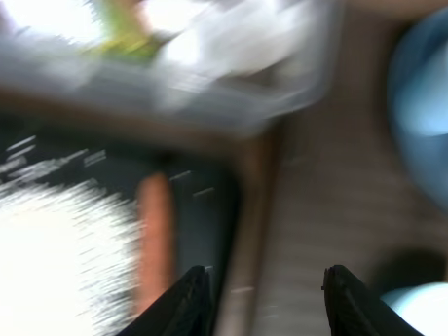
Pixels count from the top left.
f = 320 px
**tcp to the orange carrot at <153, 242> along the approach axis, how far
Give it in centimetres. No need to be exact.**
10cm

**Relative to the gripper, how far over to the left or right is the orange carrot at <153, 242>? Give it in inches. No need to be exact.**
3in left

